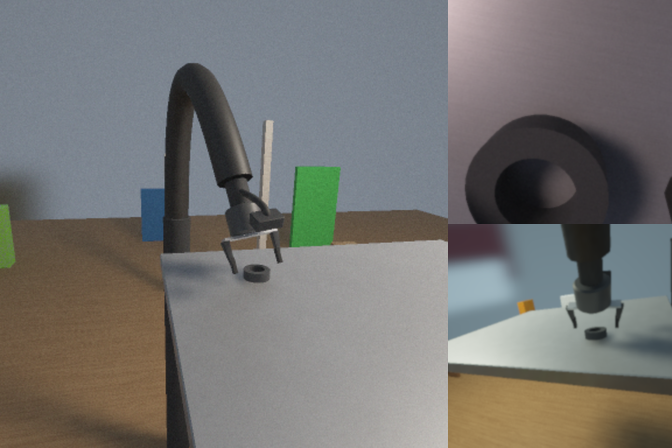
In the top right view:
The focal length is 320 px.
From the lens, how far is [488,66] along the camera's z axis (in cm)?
13.1

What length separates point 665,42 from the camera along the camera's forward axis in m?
0.122

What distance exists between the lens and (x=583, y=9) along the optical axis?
12.2 centimetres

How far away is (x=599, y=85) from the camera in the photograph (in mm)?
128

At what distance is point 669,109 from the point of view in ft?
0.418

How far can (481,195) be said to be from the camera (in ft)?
0.405

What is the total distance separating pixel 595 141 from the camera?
0.133 metres
